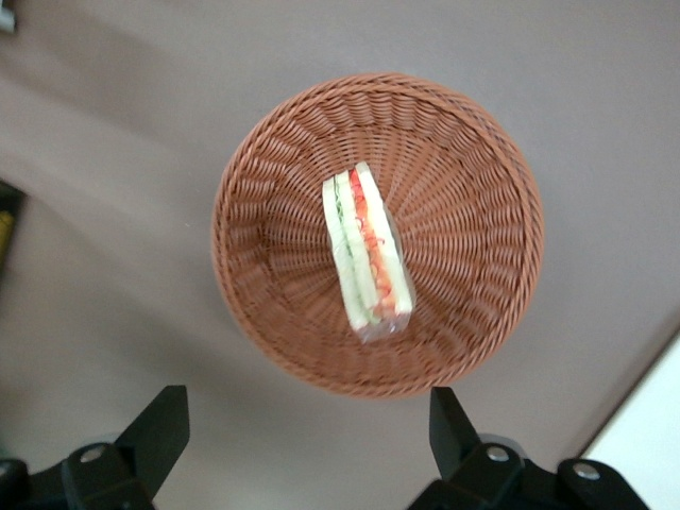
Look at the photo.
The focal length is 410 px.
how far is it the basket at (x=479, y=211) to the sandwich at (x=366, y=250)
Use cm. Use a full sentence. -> The vector from the basket at (x=479, y=211) to the sandwich at (x=366, y=250) has a length of 13.4 cm.
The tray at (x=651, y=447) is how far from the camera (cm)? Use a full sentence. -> The tray at (x=651, y=447) is at a depth of 44.2 cm.
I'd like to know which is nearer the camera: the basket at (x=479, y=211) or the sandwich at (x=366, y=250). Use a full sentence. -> Measured from the camera, the closer of the basket at (x=479, y=211) and the sandwich at (x=366, y=250) is the sandwich.
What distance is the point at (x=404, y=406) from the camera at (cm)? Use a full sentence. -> The camera is separated from the point at (x=404, y=406) by 45.7 cm.
